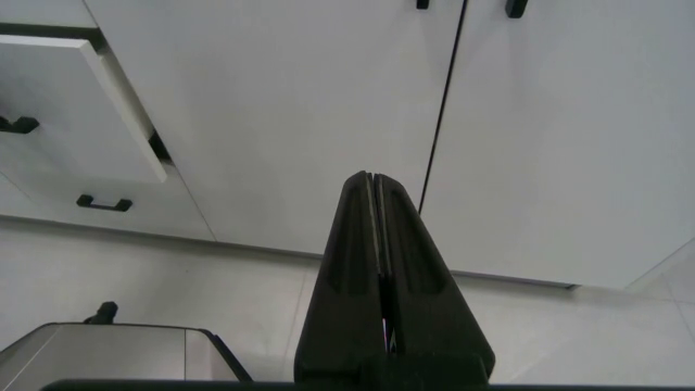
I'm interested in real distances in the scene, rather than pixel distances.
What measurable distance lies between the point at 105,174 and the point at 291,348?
0.460 metres

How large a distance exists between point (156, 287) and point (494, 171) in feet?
2.377

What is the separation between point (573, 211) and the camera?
1.705 ft

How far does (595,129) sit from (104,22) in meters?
0.557

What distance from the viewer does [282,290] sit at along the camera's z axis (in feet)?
2.521

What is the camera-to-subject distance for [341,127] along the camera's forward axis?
1.473 feet

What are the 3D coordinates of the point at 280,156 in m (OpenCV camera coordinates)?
(-0.095, -0.055, 0.505)

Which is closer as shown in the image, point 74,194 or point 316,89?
point 316,89

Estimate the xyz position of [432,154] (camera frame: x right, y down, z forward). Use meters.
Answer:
(0.113, -0.054, 0.470)

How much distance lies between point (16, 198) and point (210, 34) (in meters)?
0.647

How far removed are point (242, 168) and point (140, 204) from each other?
0.876 feet

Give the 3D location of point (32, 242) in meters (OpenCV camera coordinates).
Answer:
(-0.765, 0.113, 0.850)

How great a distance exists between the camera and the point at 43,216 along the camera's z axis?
0.755 metres

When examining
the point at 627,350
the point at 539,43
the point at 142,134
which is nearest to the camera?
the point at 539,43

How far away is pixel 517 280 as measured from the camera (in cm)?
78.3

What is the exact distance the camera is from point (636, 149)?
0.419m

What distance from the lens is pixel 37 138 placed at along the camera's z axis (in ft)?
1.797

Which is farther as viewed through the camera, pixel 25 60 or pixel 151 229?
pixel 151 229

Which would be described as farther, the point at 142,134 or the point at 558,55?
the point at 142,134

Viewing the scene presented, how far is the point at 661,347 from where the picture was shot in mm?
697

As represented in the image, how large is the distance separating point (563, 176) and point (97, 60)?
0.601 metres

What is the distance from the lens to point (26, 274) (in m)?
0.797

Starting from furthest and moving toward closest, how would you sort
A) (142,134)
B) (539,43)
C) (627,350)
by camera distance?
(627,350)
(142,134)
(539,43)
